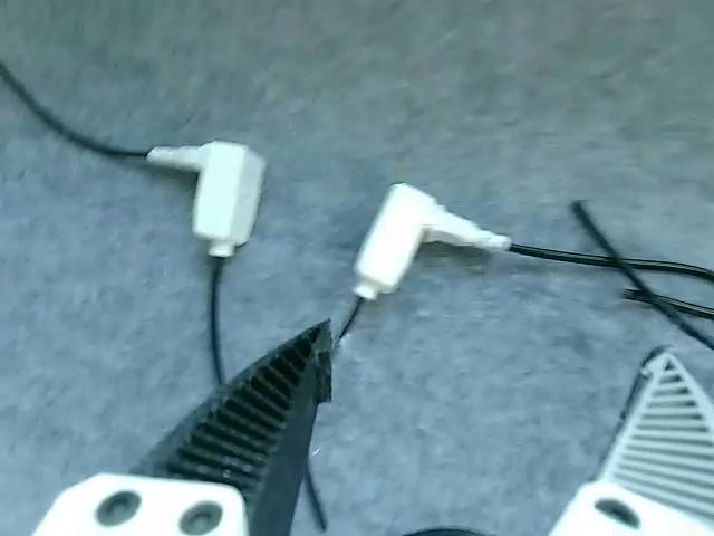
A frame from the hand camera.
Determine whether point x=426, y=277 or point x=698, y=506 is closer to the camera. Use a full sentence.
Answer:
Weighing point x=426, y=277 against point x=698, y=506 for camera distance, the nearer is point x=698, y=506.
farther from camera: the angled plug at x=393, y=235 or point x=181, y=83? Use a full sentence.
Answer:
In terms of distance to the camera, between the angled plug at x=393, y=235 and point x=181, y=83 the larger belongs to point x=181, y=83.
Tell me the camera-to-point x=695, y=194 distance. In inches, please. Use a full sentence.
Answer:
The estimated depth of point x=695, y=194 from the camera is 9.7 inches.
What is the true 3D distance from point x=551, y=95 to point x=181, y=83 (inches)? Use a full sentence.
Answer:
The straight-line distance between point x=551, y=95 and point x=181, y=83 is 8.0 inches.
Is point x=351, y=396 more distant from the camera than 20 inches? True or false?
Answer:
false
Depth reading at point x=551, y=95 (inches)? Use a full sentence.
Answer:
From the viewpoint of this photo, point x=551, y=95 is 10.3 inches away.
